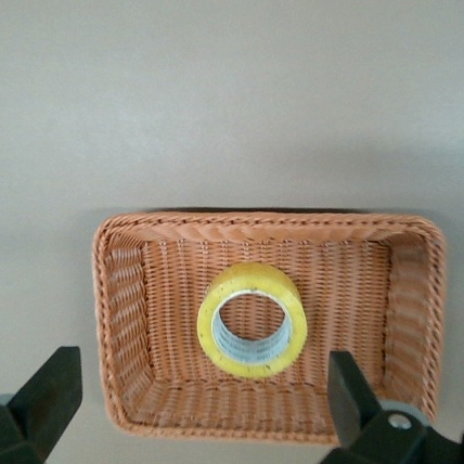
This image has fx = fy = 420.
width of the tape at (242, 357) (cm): 11.2
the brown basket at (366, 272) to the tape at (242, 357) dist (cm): 16.5
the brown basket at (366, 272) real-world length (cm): 34.6
